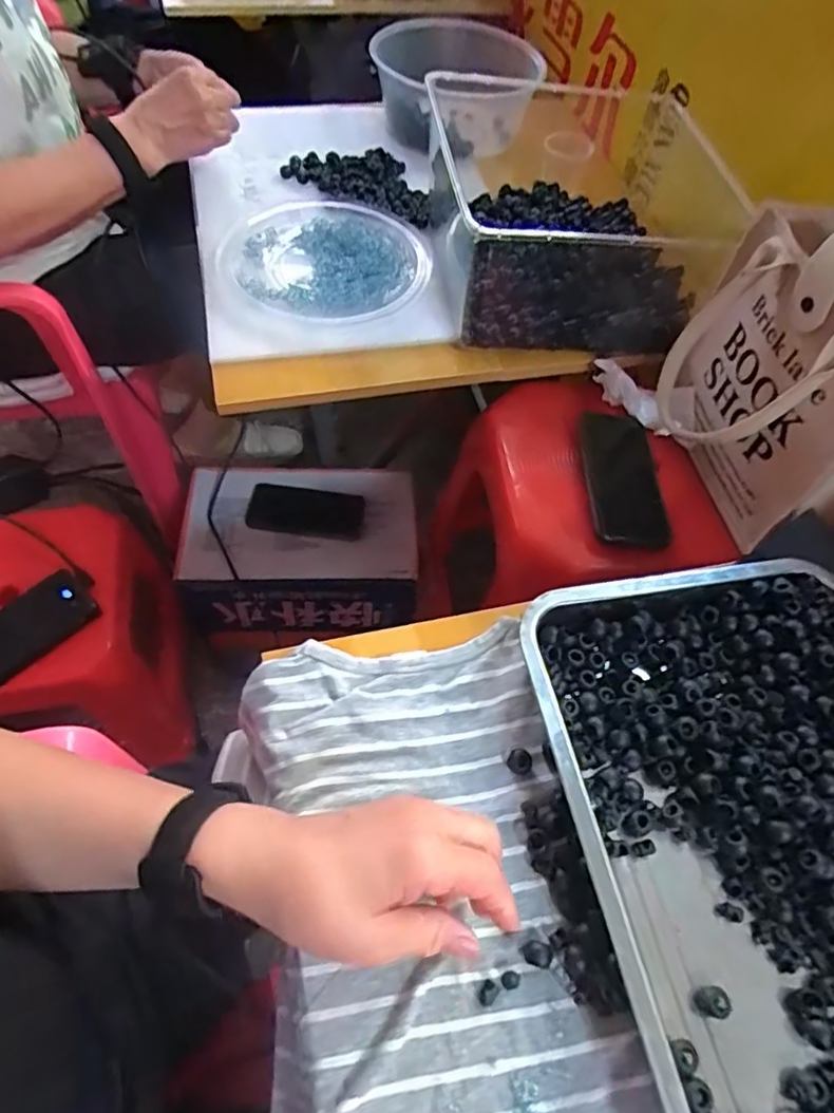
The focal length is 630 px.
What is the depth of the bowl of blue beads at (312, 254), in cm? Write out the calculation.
Edge pixels: (218, 261), (432, 262)
Real span across the line of sight: about 24.7 cm
Apparent span = sqrt((432 - 218)^2 + (262 - 261)^2) = 214 px
Depth = focal length * real span / apparent span = 630 * 24.7 / 214 = 72.7 cm
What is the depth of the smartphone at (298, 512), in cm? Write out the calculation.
Edge pixels: (247, 505), (364, 520)
Real span across the line of sight: about 17.4 cm
Apparent span = sqrt((364 - 247)^2 + (520 - 505)^2) = 118 px
Depth = focal length * real span / apparent span = 630 * 17.4 / 118 = 92.9 cm
